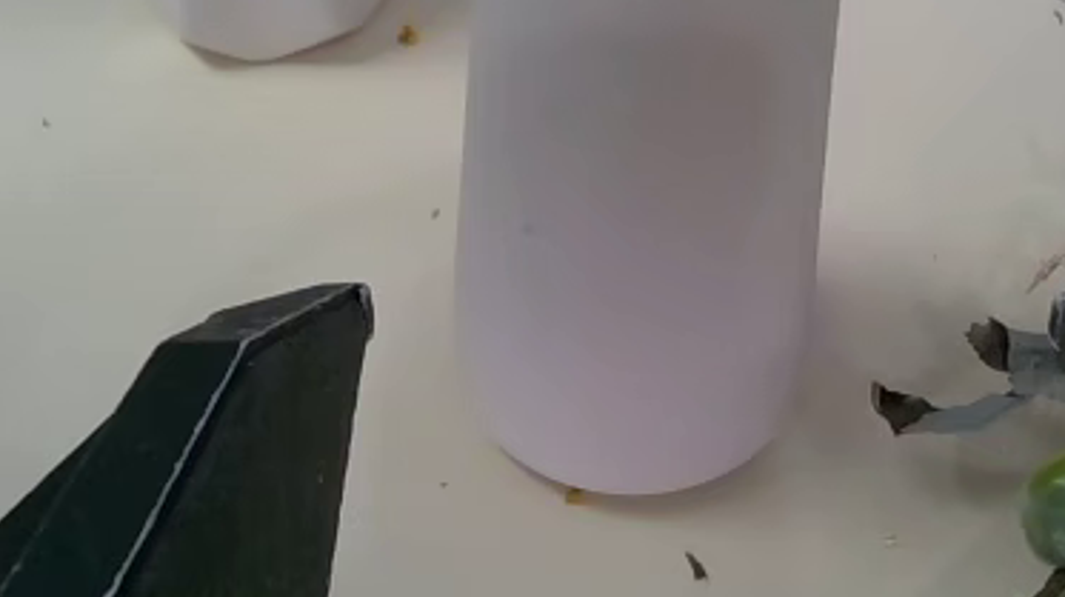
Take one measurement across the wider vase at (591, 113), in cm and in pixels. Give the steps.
True size ≈ 6.6 cm
Endpoints: (465, 102), (827, 134)
Apparent size = sqrt((827 - 465)^2 + (134 - 102)^2) = 363 px
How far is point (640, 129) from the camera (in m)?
0.183
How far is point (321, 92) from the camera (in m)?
0.350
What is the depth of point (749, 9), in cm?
17.5
